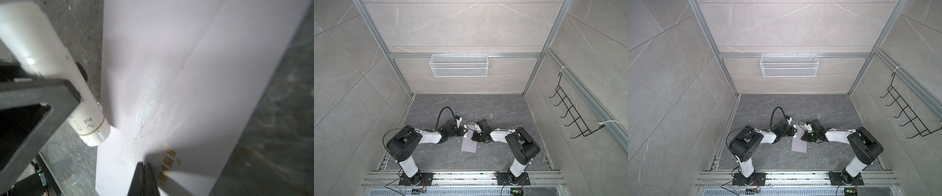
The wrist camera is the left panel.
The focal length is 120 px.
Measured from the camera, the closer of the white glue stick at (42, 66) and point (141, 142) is the white glue stick at (42, 66).
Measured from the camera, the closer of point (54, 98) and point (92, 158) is point (54, 98).
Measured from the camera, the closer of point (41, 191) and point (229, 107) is point (229, 107).
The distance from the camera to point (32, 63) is 5.5 centimeters.
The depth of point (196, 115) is 7.0 centimeters.
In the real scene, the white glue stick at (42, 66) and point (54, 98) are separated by 1.6 centimeters, point to point.
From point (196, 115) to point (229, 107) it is 1.6 centimeters.
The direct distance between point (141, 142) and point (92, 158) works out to 9.7 centimeters.
